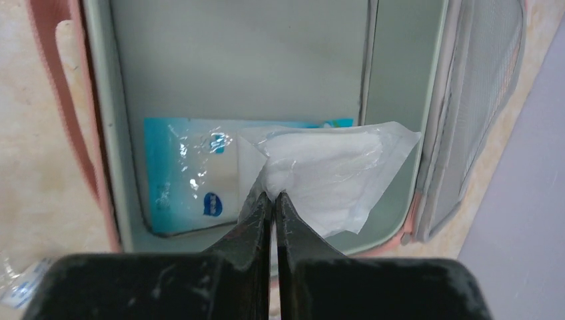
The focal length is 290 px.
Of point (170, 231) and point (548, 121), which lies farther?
point (548, 121)

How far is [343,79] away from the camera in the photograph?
26.4cm

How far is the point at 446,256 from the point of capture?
0.450 meters

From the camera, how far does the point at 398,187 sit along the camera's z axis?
25.0 cm

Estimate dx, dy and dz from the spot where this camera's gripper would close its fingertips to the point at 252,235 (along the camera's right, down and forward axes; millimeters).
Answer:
(-6, 3, -57)

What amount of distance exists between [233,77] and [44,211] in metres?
0.167

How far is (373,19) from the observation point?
25.0 cm

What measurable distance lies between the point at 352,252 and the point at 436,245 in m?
0.267

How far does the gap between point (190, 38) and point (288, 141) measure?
0.124m

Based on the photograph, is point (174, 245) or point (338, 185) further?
point (174, 245)

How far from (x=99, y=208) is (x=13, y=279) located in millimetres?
65

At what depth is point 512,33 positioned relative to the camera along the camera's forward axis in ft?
1.026

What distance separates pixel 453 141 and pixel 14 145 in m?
0.311

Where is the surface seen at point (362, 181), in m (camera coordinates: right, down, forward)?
(0.043, 0.010, 0.157)

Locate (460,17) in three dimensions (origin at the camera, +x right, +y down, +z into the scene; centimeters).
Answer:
(12.9, -10.5, 20.6)

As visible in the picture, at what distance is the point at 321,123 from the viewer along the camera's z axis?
0.266 m

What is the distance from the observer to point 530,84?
1.339 feet

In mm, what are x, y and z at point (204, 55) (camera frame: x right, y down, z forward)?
(-58, -78, 210)

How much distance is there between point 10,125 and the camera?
0.597 feet

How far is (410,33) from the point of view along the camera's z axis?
0.717ft

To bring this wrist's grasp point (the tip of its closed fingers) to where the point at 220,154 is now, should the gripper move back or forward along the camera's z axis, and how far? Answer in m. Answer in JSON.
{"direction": "forward", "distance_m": 0.073}

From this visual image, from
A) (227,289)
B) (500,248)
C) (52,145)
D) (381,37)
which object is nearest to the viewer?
(227,289)

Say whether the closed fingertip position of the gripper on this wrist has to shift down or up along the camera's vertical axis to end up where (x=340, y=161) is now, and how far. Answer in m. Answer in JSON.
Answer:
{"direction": "up", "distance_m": 0.021}

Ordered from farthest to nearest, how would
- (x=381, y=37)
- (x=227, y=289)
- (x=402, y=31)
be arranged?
(x=381, y=37)
(x=402, y=31)
(x=227, y=289)

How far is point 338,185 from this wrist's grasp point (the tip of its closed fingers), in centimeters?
3.6

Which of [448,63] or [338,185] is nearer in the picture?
[338,185]

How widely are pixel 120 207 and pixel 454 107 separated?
23.2 centimetres
